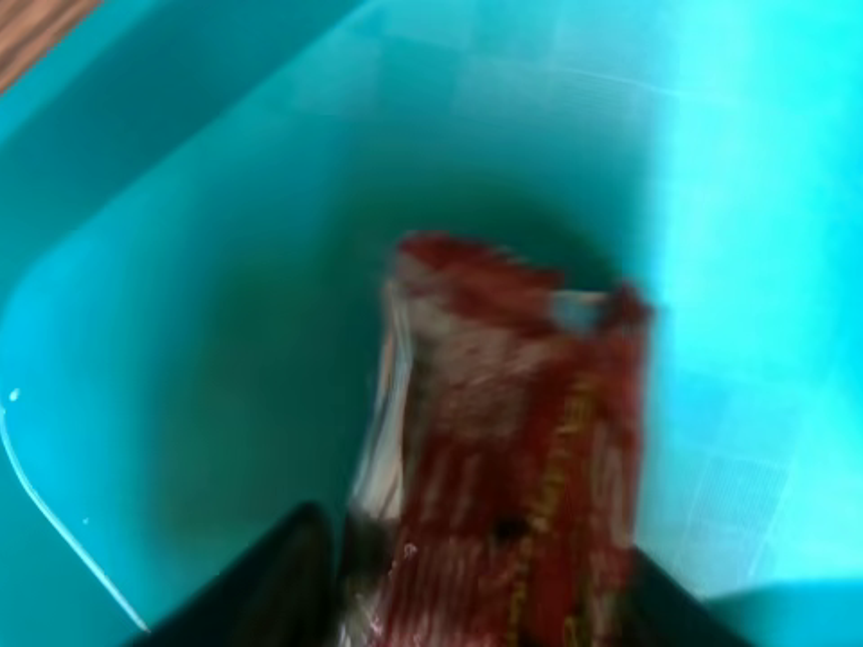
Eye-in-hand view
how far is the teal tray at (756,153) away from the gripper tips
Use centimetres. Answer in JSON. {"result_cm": 7.4}
